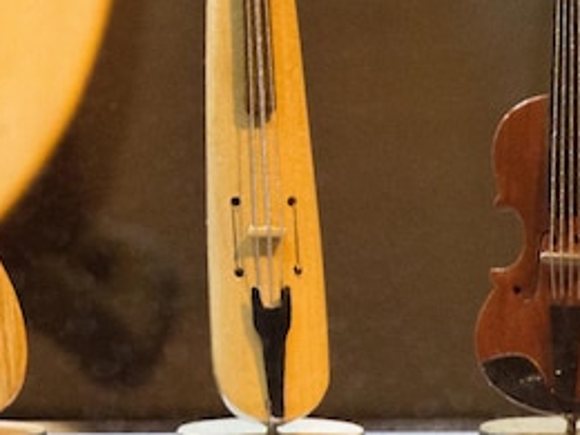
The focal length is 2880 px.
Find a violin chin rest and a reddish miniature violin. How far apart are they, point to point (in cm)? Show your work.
Violin chin rest: pixel (527, 384), depth ~ 73.9 cm
Reddish miniature violin: pixel (569, 215), depth ~ 73.3 cm
Gap in the image plane ~ 4.5 cm
Depth gap = 73.9 - 73.3 = 0.6 cm
Straight-line distance = sqrt(gap in the image plane**2 + depth gap**2) = sqrt(4.5**2 + 0.6**2) = 4.5 cm
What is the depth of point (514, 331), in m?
0.74
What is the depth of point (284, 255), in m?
0.75
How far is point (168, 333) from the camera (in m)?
0.87
